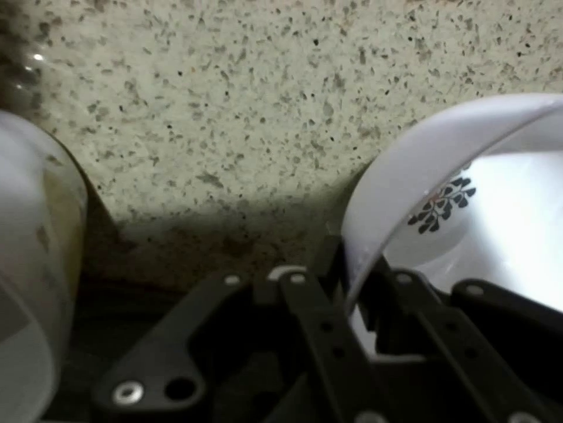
- In this photo, does the bowl at (x=539, y=217) lie less than 9 centimeters from the point the shot was taken from?
- Nope.
- As seen in the photo, which lies farther from the camera: the spot at pixel (x=235, y=192) or the spot at pixel (x=10, y=347)? Tell me briefly.
- The spot at pixel (x=235, y=192), it's more distant.
- Going by depth from the camera, is the spot at pixel (x=213, y=141) the nearer one relative to the spot at pixel (x=203, y=268)?
- Yep.
- Say how far the bowl at (x=539, y=217) is from the spot at pixel (x=515, y=201). I need it in cm. Tell me briefly.
- Close to 1.2 centimeters.
- Say the depth of the spot at pixel (x=562, y=201). I need it in cm. Tell me briefly.
- I'd estimate 18.5 centimeters.
- How far away from the viewer does the spot at pixel (x=309, y=194) sit (cm)? Tell me briefly.
- Somewhere near 22.6 centimeters.
